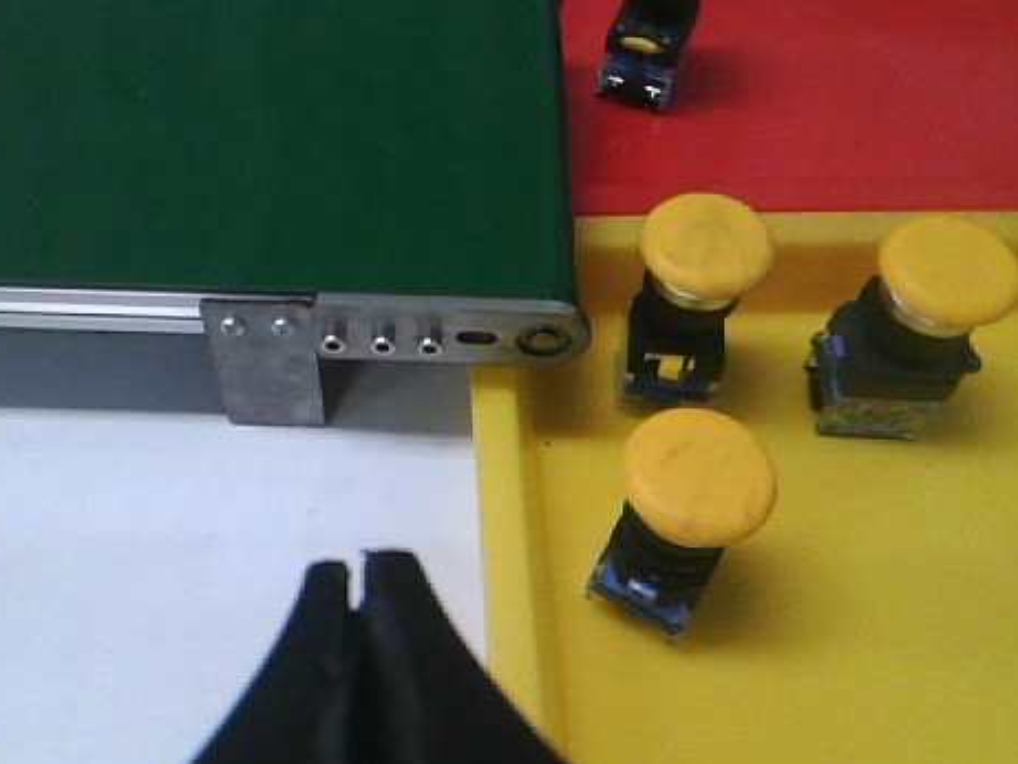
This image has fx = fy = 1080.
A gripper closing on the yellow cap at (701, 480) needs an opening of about 3.6 cm.
